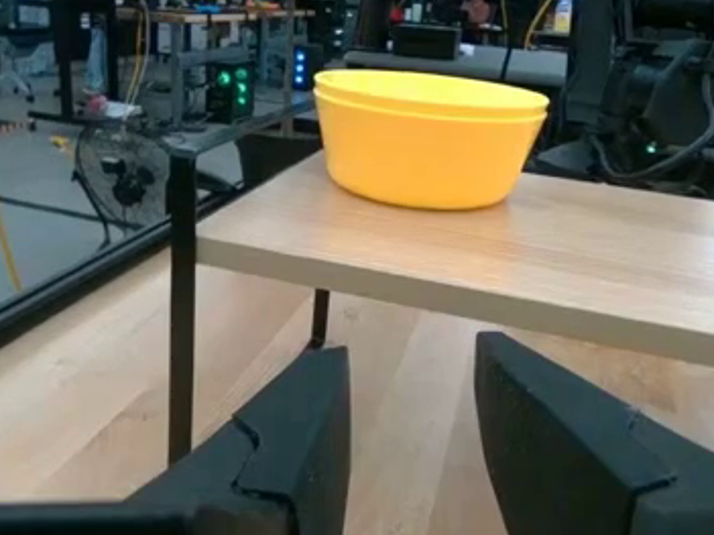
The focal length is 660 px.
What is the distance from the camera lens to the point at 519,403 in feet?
0.28

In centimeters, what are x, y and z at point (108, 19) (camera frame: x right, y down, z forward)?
(-126.2, -126.0, 325.6)

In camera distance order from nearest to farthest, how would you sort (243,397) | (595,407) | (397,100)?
1. (595,407)
2. (397,100)
3. (243,397)

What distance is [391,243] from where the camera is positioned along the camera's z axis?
0.27 meters

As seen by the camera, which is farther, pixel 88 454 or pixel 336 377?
pixel 88 454

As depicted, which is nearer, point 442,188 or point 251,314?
point 442,188

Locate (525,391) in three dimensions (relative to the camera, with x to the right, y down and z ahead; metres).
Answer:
(0.021, 0.015, 0.083)

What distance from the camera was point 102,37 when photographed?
10.949ft

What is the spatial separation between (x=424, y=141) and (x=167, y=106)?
333.7 cm

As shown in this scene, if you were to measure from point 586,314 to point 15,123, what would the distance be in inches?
169.71

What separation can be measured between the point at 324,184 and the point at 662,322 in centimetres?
17.5

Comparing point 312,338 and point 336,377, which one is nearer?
point 336,377

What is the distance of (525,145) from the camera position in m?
0.31

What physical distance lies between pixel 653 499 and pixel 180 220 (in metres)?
0.22

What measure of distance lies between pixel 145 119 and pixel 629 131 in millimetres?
3145

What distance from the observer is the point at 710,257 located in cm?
28.4

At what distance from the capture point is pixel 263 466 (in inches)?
2.58

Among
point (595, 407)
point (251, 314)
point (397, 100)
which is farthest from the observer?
point (251, 314)

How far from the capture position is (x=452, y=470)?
0.36 metres

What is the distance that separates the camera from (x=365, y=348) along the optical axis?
475 millimetres

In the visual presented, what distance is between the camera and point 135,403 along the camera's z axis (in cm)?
38.9

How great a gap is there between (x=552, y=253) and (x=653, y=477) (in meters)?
0.22

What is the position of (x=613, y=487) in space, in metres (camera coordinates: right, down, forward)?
(0.024, 0.020, 0.062)
